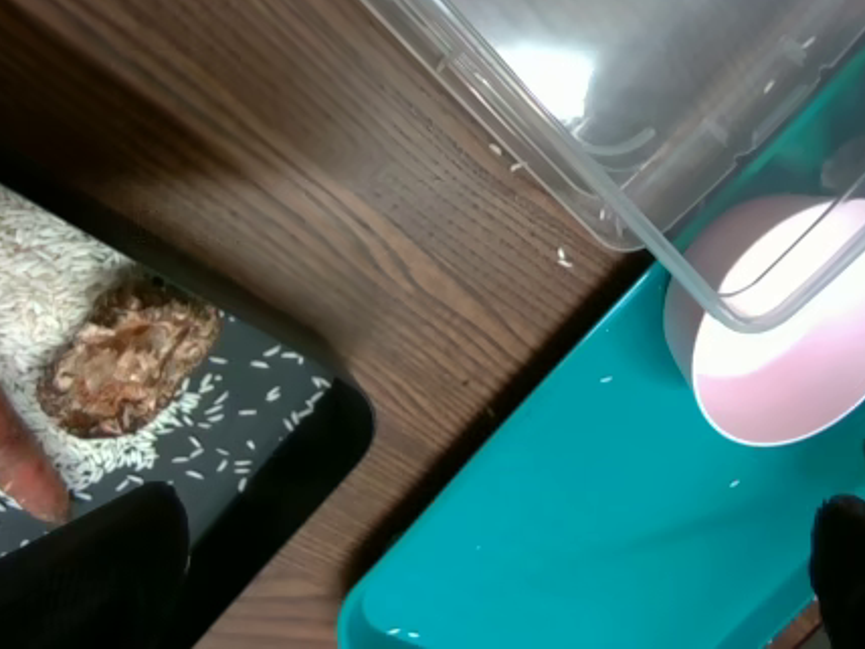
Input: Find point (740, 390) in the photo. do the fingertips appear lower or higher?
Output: lower
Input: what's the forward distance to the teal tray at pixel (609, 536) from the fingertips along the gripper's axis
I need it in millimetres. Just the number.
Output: 201
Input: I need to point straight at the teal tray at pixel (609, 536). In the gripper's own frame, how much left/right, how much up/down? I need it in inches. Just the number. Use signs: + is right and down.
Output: (2.4, 8.6)
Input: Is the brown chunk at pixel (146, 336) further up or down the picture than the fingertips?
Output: up
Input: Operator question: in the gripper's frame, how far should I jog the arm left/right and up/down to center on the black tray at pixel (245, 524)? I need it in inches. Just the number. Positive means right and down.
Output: (-4.2, 5.4)
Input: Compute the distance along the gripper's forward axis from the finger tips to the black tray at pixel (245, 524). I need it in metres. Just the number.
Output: 0.132
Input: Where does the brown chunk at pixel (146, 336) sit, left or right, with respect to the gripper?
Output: left
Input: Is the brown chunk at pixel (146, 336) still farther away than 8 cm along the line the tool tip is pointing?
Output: yes
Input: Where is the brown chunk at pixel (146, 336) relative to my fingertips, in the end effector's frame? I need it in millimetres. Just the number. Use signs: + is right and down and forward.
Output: (-118, 38, 117)
